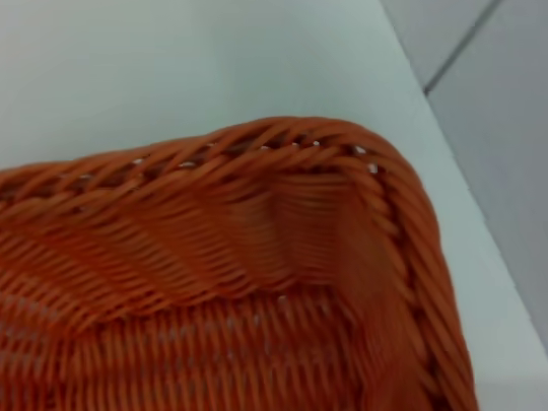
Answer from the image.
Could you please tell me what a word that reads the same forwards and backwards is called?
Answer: A palindrome
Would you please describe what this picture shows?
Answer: The picture shows part of an empty-looking orange woven basket on a white surface, with a grey surface beyond it at the right.
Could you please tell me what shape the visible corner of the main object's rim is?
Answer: A rounded corner
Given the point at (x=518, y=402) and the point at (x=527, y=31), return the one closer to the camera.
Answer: The point at (x=527, y=31)
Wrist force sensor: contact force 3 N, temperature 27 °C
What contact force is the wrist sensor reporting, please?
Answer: The wrist sensor reports a contact force of 3 N.
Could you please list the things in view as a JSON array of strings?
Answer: ["orange woven basket", "white surface", "grey surface with a dark line"]
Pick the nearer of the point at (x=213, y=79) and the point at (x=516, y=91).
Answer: The point at (x=516, y=91)
